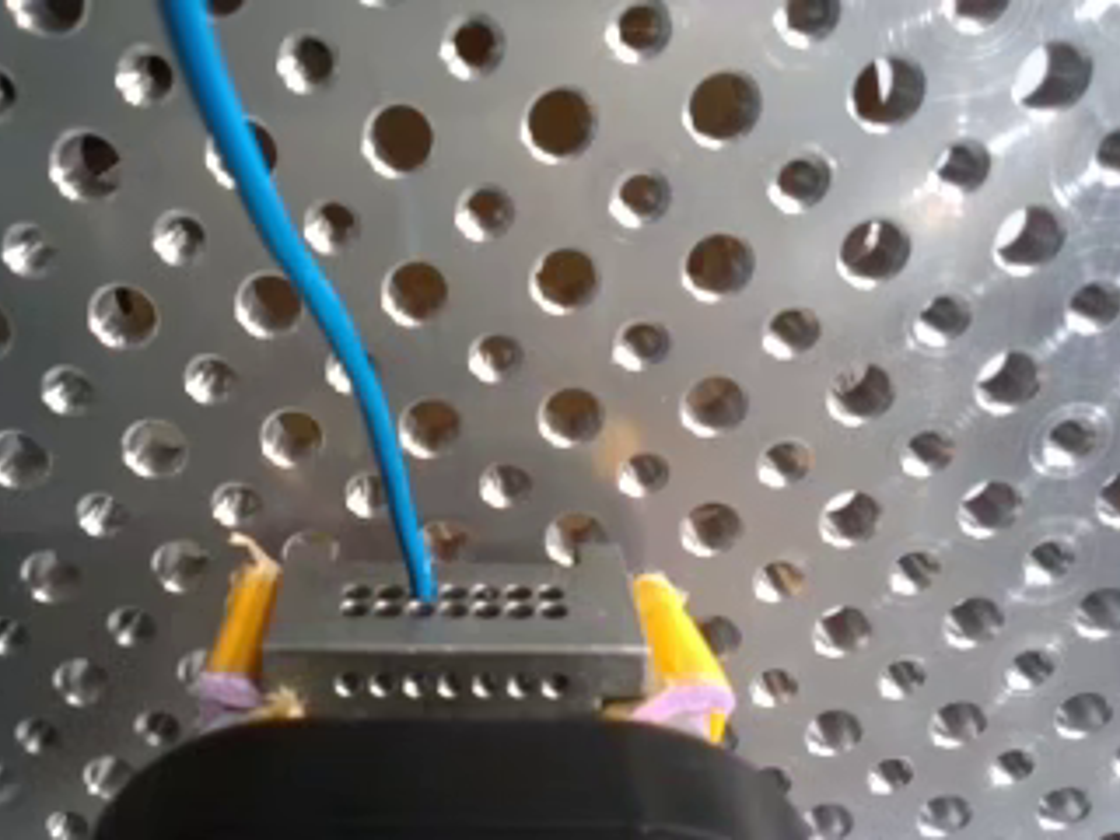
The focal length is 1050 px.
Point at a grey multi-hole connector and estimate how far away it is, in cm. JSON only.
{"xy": [523, 649], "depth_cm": 11.0}
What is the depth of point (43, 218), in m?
0.138
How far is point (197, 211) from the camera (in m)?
0.137
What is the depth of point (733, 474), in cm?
15.3
